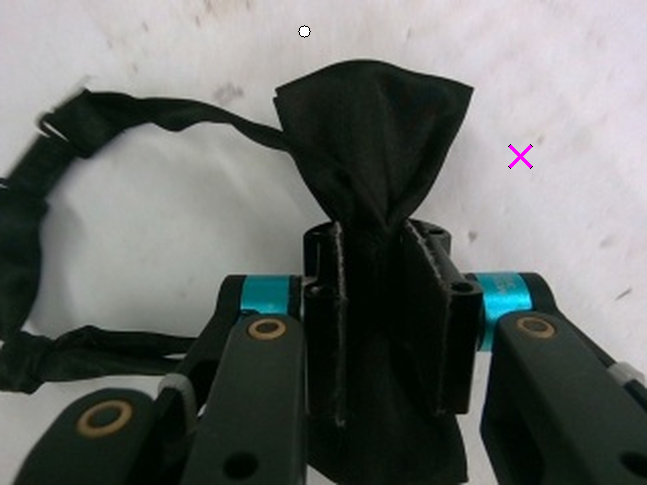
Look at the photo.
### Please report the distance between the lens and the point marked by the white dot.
About 13.4cm.

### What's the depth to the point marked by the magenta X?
About 12.7cm.

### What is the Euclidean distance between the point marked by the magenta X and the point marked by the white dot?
About 7.5cm.

